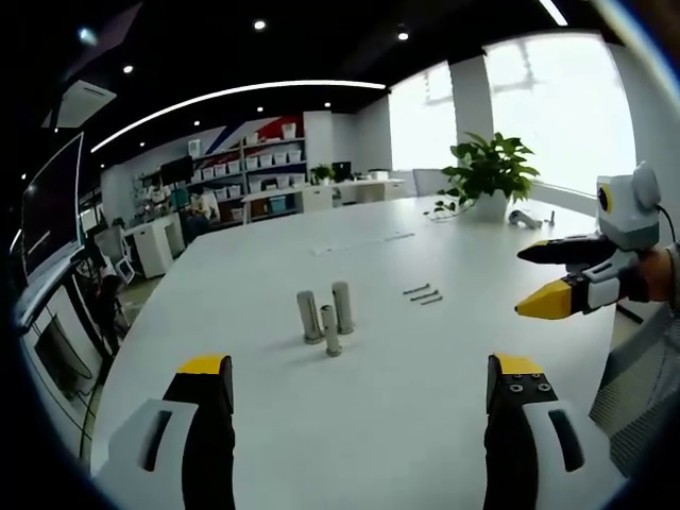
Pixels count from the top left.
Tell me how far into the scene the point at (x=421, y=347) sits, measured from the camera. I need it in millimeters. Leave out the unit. 240
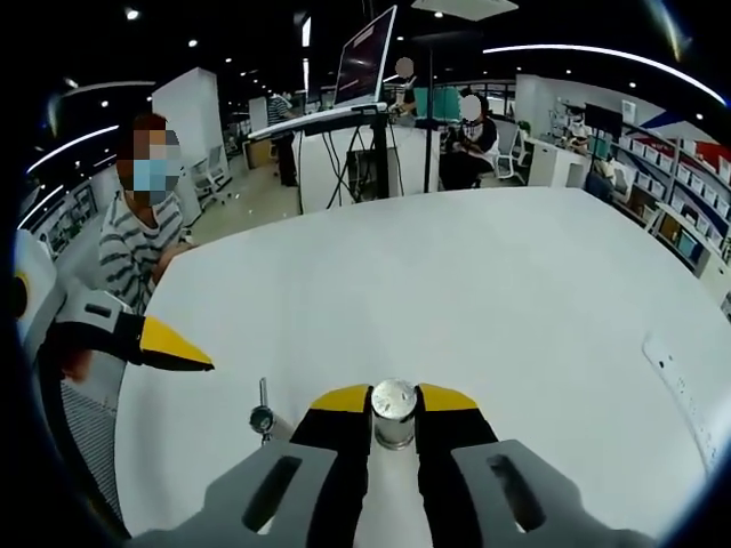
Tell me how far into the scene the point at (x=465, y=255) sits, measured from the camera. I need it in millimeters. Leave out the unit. 283
